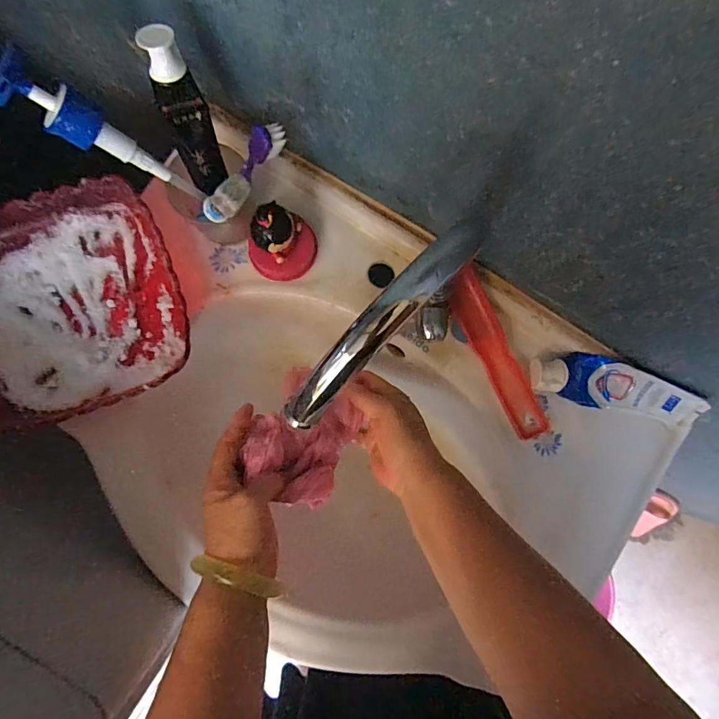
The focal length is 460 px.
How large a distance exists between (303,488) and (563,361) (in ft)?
0.915

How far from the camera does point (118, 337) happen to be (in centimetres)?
46.8

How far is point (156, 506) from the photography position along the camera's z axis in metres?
0.461

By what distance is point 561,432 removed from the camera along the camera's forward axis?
46.7 centimetres

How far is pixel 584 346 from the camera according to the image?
45.5cm

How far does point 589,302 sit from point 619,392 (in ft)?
0.401

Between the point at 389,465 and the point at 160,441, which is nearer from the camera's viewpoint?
the point at 389,465

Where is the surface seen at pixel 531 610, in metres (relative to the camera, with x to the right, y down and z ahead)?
(0.117, 0.171, 0.313)

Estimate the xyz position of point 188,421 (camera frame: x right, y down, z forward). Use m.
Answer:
(-0.173, 0.063, 0.466)

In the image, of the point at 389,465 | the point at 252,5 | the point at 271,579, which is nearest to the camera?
the point at 252,5

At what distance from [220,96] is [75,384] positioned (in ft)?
1.029

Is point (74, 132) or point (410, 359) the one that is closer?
point (74, 132)

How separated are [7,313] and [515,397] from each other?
512 mm

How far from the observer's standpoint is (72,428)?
0.449 meters

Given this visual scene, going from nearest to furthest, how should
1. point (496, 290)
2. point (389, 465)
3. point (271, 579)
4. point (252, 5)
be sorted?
point (252, 5) → point (271, 579) → point (389, 465) → point (496, 290)

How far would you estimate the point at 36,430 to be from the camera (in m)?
0.431

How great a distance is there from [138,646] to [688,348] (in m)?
0.535

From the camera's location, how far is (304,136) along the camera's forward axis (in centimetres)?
42.6

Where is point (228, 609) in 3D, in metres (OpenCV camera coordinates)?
(-0.095, 0.182, 0.334)

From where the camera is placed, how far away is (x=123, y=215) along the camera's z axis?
0.456 metres

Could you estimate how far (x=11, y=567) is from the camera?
1.192 feet

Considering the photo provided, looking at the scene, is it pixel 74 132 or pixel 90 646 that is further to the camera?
pixel 90 646

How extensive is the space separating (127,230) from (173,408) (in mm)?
184
